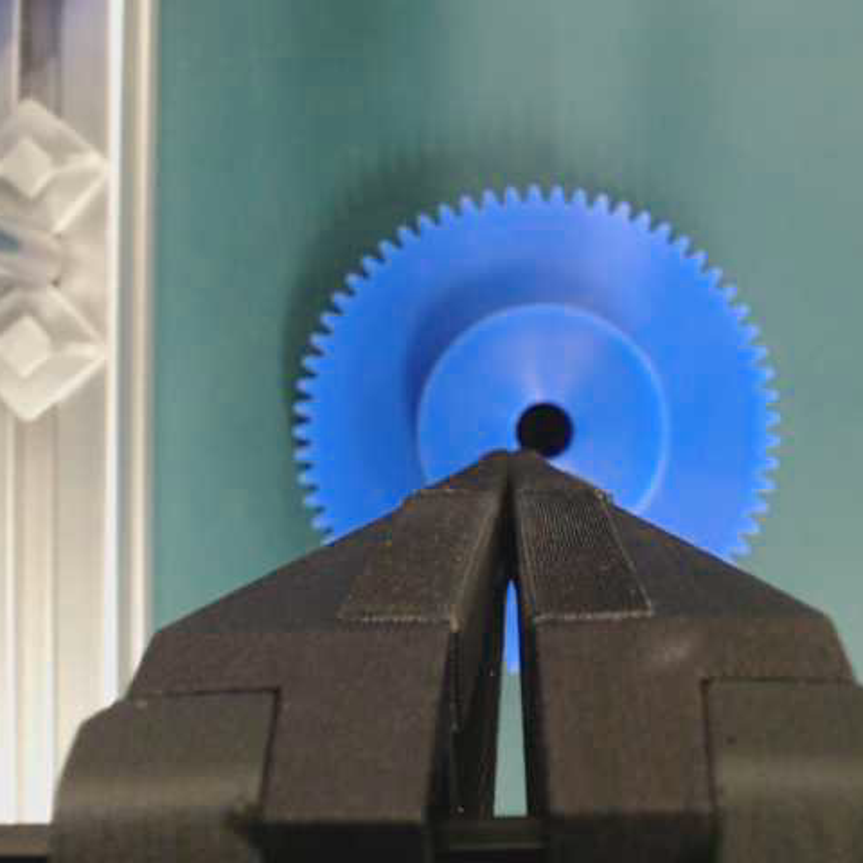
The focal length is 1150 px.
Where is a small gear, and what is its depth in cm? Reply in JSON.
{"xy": [551, 324], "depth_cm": 23.9}
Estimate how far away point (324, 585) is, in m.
0.109
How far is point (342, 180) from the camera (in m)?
0.260
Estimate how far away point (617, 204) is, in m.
0.265
